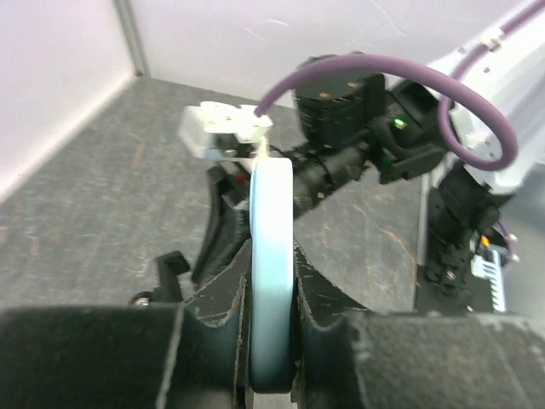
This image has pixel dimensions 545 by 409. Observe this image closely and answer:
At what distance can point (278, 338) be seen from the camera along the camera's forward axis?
9.1 cm

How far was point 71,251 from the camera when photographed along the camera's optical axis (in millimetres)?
518

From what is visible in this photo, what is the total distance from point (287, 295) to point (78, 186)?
2.060ft

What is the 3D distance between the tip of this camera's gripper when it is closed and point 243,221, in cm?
11.3

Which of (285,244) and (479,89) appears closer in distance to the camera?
(285,244)

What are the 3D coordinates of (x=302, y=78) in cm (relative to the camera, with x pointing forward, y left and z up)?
(23.8, -1.8, 9.1)

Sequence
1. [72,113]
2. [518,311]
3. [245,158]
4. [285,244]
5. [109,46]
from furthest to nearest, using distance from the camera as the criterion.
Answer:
[109,46] > [72,113] > [518,311] > [245,158] > [285,244]

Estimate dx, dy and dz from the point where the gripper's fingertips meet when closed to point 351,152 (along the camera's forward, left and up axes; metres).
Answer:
(0.142, -0.066, 0.065)

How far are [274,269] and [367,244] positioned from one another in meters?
0.479

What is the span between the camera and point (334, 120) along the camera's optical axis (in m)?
0.249

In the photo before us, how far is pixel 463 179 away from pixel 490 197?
0.041m

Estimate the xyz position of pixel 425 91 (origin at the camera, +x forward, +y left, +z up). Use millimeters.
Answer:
(290, -130, 100)

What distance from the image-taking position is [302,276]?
3.99 inches

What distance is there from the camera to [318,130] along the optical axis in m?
0.261

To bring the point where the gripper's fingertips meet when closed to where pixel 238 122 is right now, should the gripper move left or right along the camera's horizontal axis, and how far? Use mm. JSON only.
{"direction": "left", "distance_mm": 25}

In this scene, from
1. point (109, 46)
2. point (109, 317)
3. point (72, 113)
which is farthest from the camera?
point (109, 46)

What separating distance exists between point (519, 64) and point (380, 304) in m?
0.341

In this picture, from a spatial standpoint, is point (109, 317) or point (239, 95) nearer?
point (109, 317)

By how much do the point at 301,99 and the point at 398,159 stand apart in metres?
0.107

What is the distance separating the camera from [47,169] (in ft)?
2.049

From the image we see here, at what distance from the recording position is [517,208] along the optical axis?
612 millimetres

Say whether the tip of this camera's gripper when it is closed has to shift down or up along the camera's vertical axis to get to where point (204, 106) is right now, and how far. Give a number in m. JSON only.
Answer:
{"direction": "up", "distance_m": 0.087}

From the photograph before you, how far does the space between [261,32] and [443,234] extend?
545 millimetres

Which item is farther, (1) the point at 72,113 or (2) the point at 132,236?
(1) the point at 72,113

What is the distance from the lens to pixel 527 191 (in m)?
0.639

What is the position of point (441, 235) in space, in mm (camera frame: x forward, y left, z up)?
(538, -266, -48)

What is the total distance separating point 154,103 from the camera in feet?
2.513
